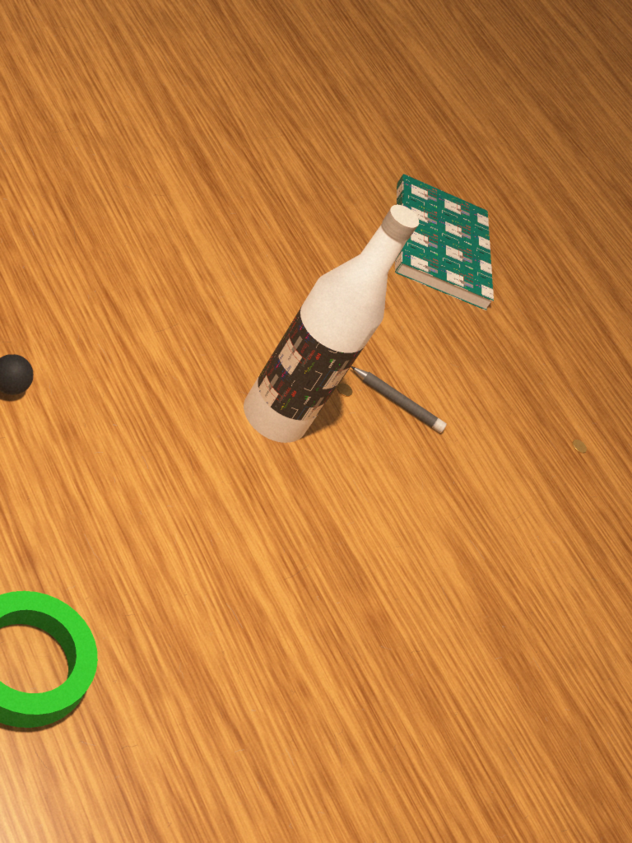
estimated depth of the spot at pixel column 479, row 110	2.0 m
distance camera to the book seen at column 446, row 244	1.6 m
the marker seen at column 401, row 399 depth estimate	1.4 m
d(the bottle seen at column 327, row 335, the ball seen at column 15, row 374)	0.3 m
